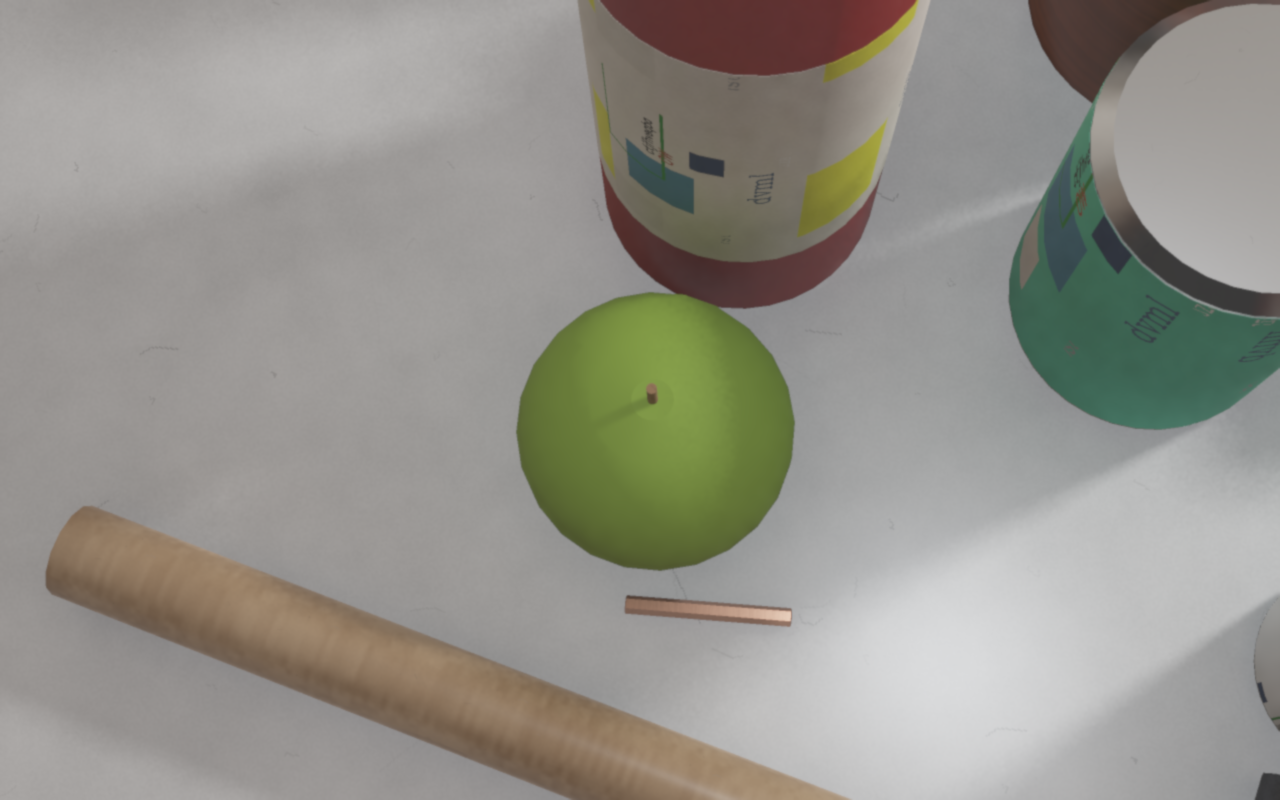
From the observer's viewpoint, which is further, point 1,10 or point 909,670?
point 1,10

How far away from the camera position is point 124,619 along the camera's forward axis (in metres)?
0.45

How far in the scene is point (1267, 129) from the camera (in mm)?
372

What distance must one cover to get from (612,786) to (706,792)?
23 mm

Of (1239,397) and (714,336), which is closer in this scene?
(714,336)

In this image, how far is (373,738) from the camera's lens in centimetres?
45.5

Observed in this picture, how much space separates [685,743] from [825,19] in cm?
19.4

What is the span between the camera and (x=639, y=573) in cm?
46.3

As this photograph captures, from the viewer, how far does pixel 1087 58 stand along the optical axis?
475 millimetres

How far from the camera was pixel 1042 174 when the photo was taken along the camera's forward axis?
19.20 inches

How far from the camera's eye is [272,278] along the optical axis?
48.7cm

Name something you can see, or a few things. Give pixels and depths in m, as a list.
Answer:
- can (1164, 228): 0.367 m

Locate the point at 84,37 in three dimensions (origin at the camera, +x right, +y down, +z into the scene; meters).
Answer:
(-0.161, -0.105, 0.507)

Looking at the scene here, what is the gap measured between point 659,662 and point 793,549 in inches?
1.83

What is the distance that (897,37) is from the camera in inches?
13.61

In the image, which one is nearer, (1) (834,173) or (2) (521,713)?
(1) (834,173)

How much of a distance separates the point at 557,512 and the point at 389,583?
0.216 ft

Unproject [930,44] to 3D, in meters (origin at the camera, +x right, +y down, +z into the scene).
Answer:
(0.083, -0.101, 0.498)
